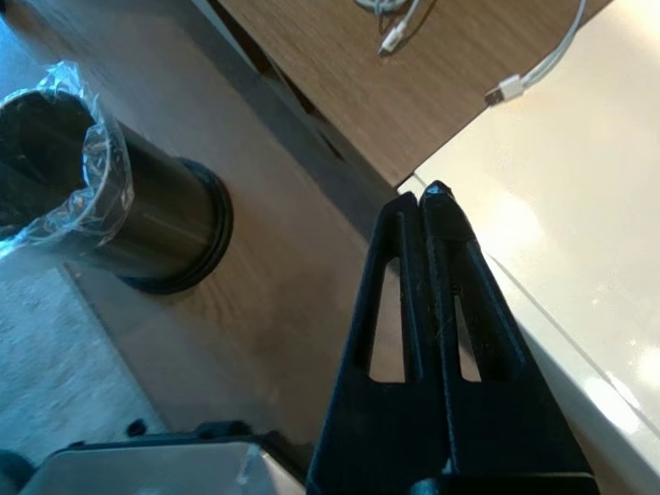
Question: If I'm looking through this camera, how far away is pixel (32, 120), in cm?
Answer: The camera is 71.6cm from pixel (32, 120).

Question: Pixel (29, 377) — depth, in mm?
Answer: Roughly 939mm from the viewpoint.

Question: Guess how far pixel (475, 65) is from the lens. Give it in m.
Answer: Its depth is about 0.436m.

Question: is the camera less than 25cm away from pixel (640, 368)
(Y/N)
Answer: N

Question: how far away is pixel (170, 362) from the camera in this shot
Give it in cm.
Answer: Looks like 89.1cm.

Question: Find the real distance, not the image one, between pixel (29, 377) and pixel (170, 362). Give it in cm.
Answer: Somewhere around 24.7cm.

